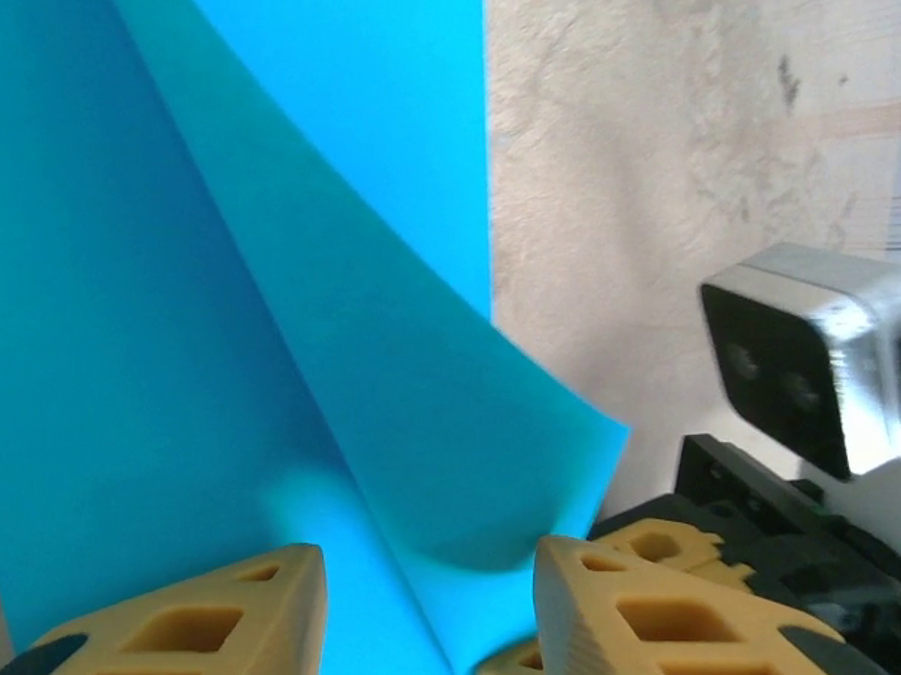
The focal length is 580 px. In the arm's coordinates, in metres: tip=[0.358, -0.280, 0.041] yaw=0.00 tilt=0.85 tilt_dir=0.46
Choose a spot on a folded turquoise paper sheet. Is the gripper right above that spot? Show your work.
Folded turquoise paper sheet: pixel (175, 298)
Spot straight below the gripper: (341, 524)
Error right in the image: about -0.030 m
Error up in the image: about 0.043 m
Image right, in the arm's axes = (cos(yaw), sin(yaw)) = (cos(0.00), sin(0.00)) = (1.000, 0.000)
Image up, in the arm's axes = (-sin(yaw), cos(yaw)) = (0.000, 1.000)
Move = error right * image right + error up * image up = -0.030 * (1.000, 0.000) + 0.043 * (0.000, 1.000) = (-0.030, 0.043) m
Target = tip + move = (0.358, -0.280) + (-0.030, 0.043) = (0.328, -0.237) m
Distance to move = sqrt((-0.030)^2 + 0.043^2) = 0.052 m
Lined up (within 0.02 m)? 0.052 >= 0.02, so no
